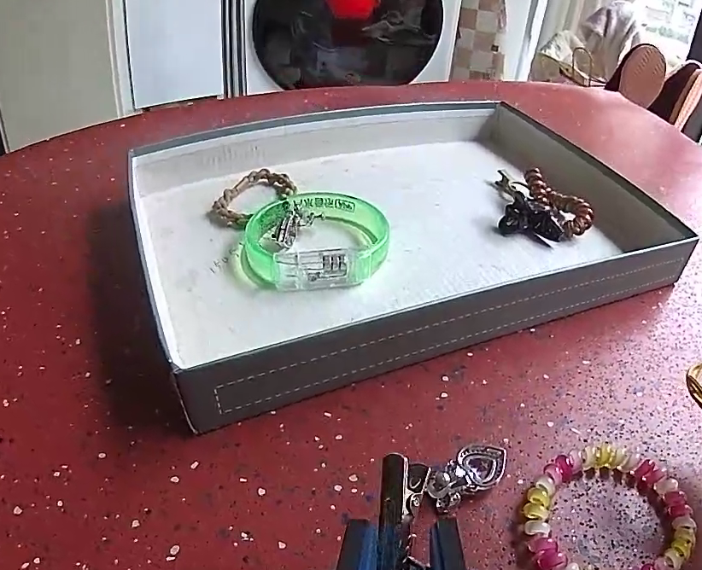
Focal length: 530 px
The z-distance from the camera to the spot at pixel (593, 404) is 21 centimetres.
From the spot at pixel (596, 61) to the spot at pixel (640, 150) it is 74 centimetres.
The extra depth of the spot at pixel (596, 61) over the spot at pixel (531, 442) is 86 centimetres.
